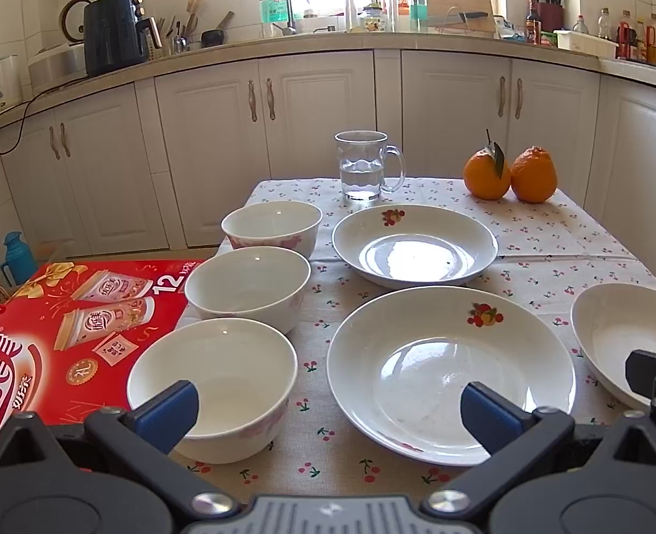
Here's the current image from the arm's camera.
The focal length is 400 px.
Prompt: Please estimate how far the red carton at (38,337) lies from the surface at (421,133).
Response: About 122.3 cm.

Prompt: Which is farther away in this picture, the surface at (381,357) or the surface at (421,133)?
Response: The surface at (421,133), by depth.

Prompt: What's the distance from my viewpoint to the large plate at (449,373)?
Response: The depth is 28.9 cm.

Prompt: How far is it from the surface at (474,349) over to the large plate at (449,373)?
Response: The distance is about 3.7 cm.

Prompt: What's the distance from my viewpoint to the red carton at (38,337)?
Response: Looks like 39.9 cm.

